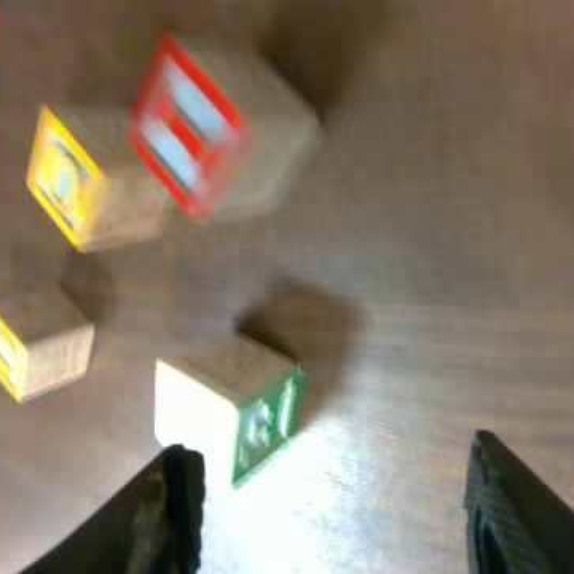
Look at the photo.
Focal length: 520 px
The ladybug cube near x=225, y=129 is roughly 44mm across.
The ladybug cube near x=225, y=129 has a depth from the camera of 113mm.
